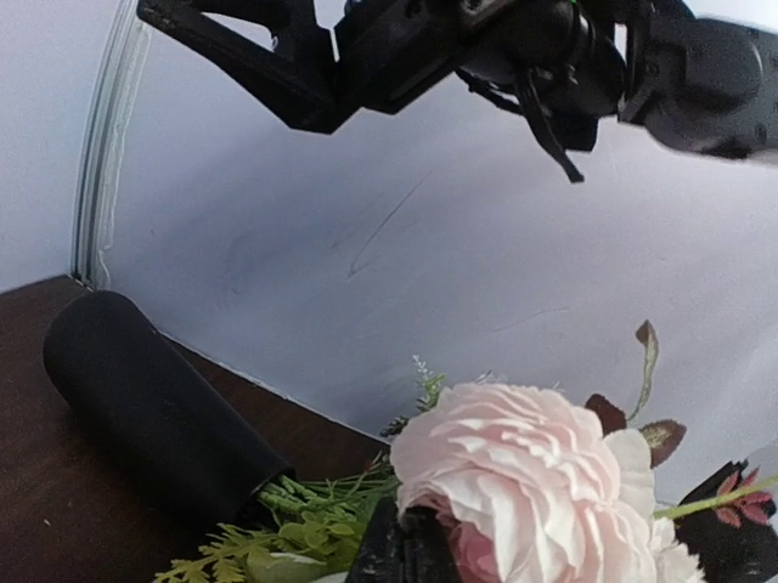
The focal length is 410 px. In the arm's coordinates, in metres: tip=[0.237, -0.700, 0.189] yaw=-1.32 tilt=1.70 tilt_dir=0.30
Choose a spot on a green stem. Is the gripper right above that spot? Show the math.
Green stem: at (731, 497)
Going straight down, the gripper lands: below the image
Offset right in the image ~ 0.228 m
Offset up in the image ~ 0.068 m
Image right, in the arm's axes = (cos(yaw), sin(yaw)) = (cos(-1.32), sin(-1.32)) = (0.248, -0.969)
Image up, in the arm's axes = (-sin(yaw), cos(yaw)) = (0.969, 0.248)
Move = offset right * image right + offset up * image up = 0.228 * (0.248, -0.969) + 0.068 * (0.969, 0.248) = (0.122, -0.204) m
New position = tip + move = (0.237, -0.700) + (0.122, -0.204) = (0.359, -0.904) m
Length of the move = sqrt(0.122**2 + (-0.204)**2) = 0.238 m
Lined up (within 0.02 m)? 0.238 >= 0.02, so no
